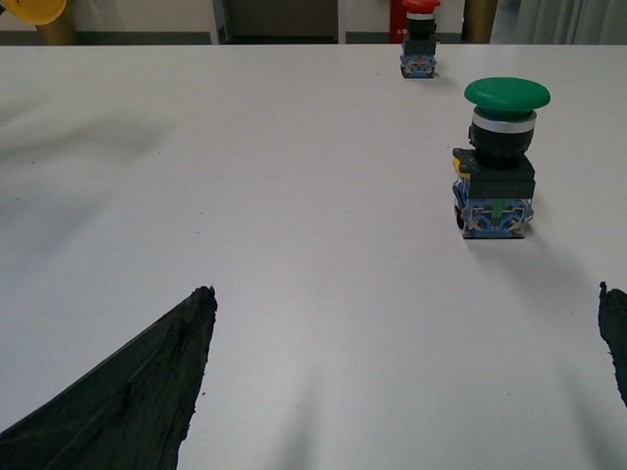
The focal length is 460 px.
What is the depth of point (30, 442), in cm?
5.9
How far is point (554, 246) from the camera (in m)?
0.24
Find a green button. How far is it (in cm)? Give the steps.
Position in the image: (501, 97)
Endpoints: (467, 98), (550, 98)
Apparent size = 550 - 467 = 83 px
True size ≈ 3.6 cm
Distance from the camera = focal length * true size / apparent size = 460 * 3.6 / 83 = 20.0 cm
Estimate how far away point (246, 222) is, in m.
0.26
